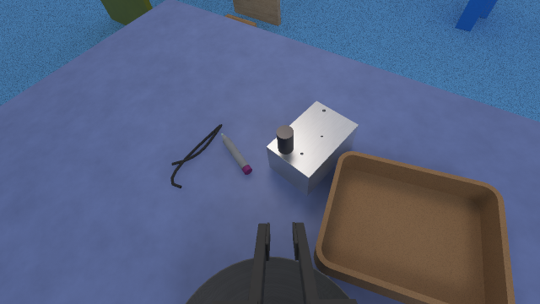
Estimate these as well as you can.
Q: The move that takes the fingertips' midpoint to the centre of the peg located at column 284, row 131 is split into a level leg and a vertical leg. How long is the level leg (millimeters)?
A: 238 mm
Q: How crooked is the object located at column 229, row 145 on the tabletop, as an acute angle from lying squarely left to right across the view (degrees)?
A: 57 degrees
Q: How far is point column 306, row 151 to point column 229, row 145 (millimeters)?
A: 182 mm
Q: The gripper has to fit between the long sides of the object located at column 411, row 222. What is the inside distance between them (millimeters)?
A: 200 mm
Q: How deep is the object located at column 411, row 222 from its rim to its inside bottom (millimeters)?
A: 51 mm
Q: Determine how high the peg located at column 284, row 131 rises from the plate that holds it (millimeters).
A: 48 mm
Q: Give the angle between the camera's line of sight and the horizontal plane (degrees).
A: 56 degrees
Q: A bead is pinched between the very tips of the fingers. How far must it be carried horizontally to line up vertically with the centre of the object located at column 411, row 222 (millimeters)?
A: 219 mm
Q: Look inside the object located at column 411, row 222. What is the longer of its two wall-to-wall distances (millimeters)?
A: 250 mm
